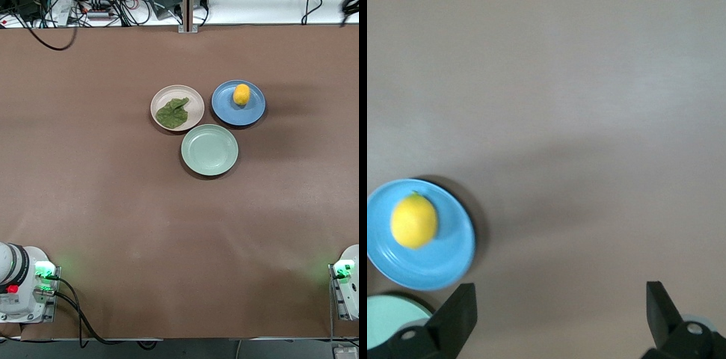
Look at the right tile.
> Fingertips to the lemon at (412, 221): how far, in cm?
36.5 cm.
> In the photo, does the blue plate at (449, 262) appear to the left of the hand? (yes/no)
Yes.
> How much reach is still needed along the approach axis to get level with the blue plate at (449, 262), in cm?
33.0 cm.
